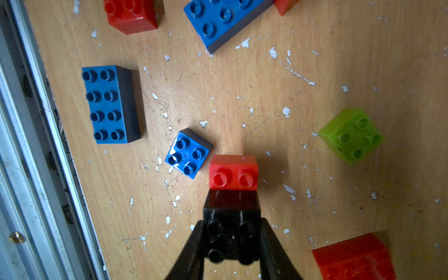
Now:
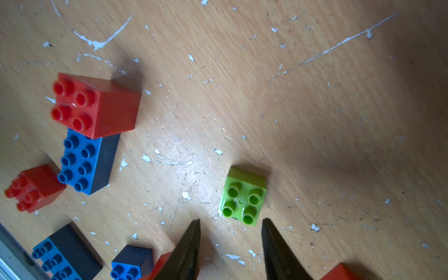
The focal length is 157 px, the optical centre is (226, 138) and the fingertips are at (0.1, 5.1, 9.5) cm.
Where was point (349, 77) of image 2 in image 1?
out of view
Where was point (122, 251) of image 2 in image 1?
[183, 131]
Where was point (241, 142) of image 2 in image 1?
[369, 92]
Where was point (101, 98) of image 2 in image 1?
out of view
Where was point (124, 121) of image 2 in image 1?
out of view
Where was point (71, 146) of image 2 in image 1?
out of view
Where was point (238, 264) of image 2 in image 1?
[288, 197]
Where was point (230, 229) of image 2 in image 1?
[304, 163]
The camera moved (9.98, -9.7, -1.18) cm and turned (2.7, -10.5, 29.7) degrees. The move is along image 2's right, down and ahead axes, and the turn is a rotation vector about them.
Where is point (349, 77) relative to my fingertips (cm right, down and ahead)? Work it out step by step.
Same point in image 1: out of view, so can't triangulate
Depth by eye ≈ 10.8 cm
Right of the camera ≈ 8.5 cm
Down from the camera ≈ -4.0 cm
From the fingertips = (right, down, depth) - fingertips = (8.5, -4.0, 10.8) - (0.1, 5.1, 9.5) = (8.4, -9.1, 1.3) cm
Between the fingers? no
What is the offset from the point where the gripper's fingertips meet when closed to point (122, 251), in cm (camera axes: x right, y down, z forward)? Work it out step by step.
Same point in image 1: (183, 131)
Lens distortion: small, but non-square pixels can throw off triangulation
Depth by eye ≈ 16.3 cm
Right of the camera ≈ -10.8 cm
Down from the camera ≈ 10.9 cm
From the fingertips = (right, down, depth) - fingertips = (-10.8, 10.9, 16.3) - (0.1, 5.1, 9.5) = (-10.9, 5.8, 6.8) cm
Between the fingers? no
